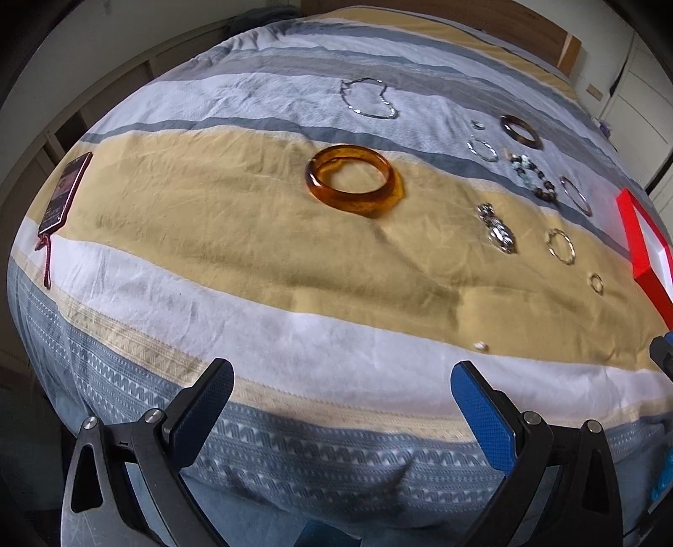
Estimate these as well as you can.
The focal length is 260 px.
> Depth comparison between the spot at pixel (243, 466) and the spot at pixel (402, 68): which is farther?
My answer is the spot at pixel (402, 68).
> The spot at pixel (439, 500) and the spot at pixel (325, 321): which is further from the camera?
The more distant is the spot at pixel (325, 321).
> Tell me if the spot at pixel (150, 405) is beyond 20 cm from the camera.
no
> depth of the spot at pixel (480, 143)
Its depth is about 25.2 cm.
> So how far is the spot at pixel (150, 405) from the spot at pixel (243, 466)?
Estimated: 6.1 cm.
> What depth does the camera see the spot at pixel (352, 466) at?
Maybe 10.5 cm.
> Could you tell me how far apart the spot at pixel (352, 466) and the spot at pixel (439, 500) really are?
5.3 cm
